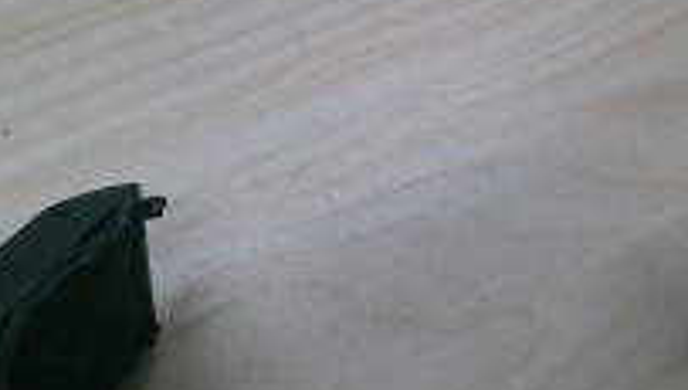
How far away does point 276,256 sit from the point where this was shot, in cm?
Approximately 11.0 centimetres.
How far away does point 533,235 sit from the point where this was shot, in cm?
Approximately 10.9 centimetres.
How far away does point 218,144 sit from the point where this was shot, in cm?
Approximately 11.9 centimetres.
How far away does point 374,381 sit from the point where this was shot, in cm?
Approximately 10.1 centimetres.
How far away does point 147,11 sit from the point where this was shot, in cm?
Approximately 13.3 centimetres.
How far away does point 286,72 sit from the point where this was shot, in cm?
Approximately 12.5 centimetres.
